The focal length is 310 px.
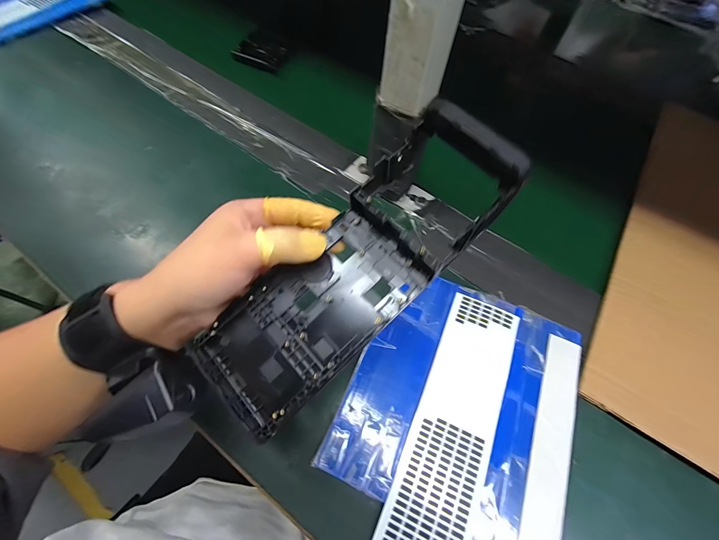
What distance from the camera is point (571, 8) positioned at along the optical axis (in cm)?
80.3

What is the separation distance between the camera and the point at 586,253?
41.0cm

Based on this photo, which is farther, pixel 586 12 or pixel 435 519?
pixel 586 12

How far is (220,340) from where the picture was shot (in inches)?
7.68

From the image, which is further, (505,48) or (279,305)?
(505,48)

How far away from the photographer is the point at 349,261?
0.675 ft

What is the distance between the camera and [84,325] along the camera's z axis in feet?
0.583

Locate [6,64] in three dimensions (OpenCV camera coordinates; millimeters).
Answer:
(-629, -366, 554)

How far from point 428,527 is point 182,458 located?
0.361 m

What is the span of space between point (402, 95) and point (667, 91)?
82.1cm

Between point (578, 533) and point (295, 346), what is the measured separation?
0.267 m

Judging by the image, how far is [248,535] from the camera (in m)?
0.302

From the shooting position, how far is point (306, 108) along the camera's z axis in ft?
2.369

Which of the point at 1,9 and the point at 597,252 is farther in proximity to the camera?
the point at 1,9

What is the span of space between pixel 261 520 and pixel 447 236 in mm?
362

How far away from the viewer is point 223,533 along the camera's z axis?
0.299 metres

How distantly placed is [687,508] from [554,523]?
11.8 cm

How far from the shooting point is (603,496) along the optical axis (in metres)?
0.252

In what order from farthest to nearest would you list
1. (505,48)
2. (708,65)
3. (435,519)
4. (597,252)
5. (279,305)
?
(505,48) > (708,65) > (597,252) > (435,519) > (279,305)

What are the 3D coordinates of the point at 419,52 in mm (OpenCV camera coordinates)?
(46, -166, 237)

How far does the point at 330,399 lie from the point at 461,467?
12.9 centimetres

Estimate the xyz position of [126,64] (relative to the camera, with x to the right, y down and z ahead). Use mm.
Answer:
(-373, -328, 497)

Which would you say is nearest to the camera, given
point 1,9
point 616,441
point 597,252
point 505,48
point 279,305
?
point 279,305
